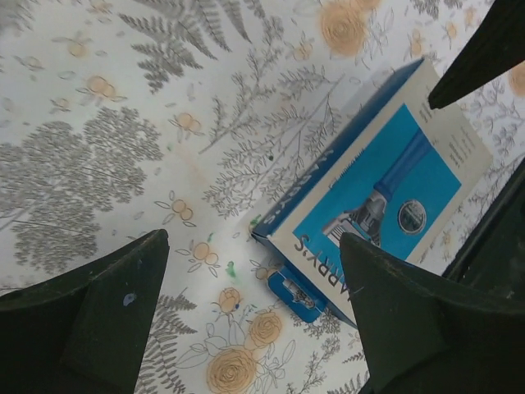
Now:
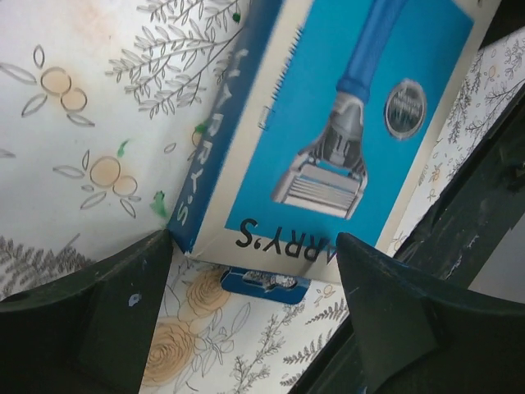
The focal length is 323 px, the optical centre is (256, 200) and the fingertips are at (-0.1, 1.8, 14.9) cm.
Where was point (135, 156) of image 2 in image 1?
[217, 241]
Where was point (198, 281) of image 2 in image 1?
[256, 321]
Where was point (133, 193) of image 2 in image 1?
[215, 262]
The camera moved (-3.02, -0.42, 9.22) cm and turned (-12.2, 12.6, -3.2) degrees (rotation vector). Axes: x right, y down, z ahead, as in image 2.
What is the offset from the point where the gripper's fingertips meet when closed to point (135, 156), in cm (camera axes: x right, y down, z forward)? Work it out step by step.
In image 1: (217, 241)
Lens distortion: small
Corrected for the turn = (217, 241) rotated by (12.2, -12.6, 3.2) degrees = (141, 168)
Shift in y = 168 − 156 = 12 px
Pixels from centre = 168 − 200 = -32 px
Depth = (focal length × move down − pixels from centre × move ahead) / shift = (323 × (-0.42) − (-32) × 9.22) / 12 = (-135.66 − (-295.04)) / 12 = 159.38 / 12 = 13.3 cm
Right of the camera = (x − centre x) × depth / focal length = (135 − 256) × 13.3 / 323 = -5.0 cm
Down from the camera = (y − centre y) × depth / focal length = (156 − 200) × 13.3 / 323 = -1.8 cm
Offset = (right, down, depth) − fingertips = (-5.0, -1.8, 13.3) − (-0.1, 1.8, 14.9) = (-4.9, -3.6, -1.6) cm
Between the fingers? no
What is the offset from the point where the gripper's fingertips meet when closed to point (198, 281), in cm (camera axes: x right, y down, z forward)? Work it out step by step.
In image 1: (256, 321)
Lens distortion: small
Corrected for the turn = (256, 321) rotated by (12.2, -12.6, 3.2) degrees = (181, 247)
Shift in y = 247 − 281 = -34 px
Pixels from centre = 247 − 200 = 47 px
Depth = (focal length × move down − pixels from centre × move ahead) / shift = (323 × (-0.42) − 47 × 9.22) / (-34) = (-135.66 − 433.34) / (-34) = -569 / (-34) = 16.7 cm
Right of the camera = (x − centre x) × depth / focal length = (198 − 256) × 16.7 / 323 = -3.0 cm
Down from the camera = (y − centre y) × depth / focal length = (281 − 200) × 16.7 / 323 = 4.2 cm
Offset = (right, down, depth) − fingertips = (-3.0, 4.2, 16.7) − (-0.1, 1.8, 14.9) = (-2.9, 2.4, 1.8) cm
Between the fingers? no
